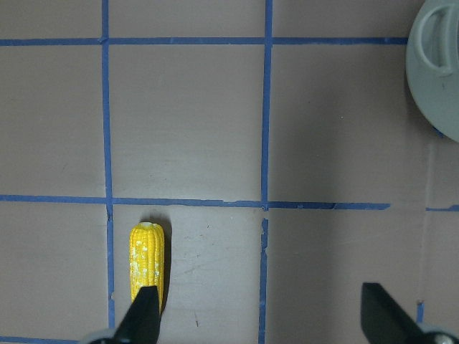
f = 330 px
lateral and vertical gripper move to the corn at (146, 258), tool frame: Left 5.3 in, down 3.8 in.
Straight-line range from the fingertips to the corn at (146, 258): 13.5 in.
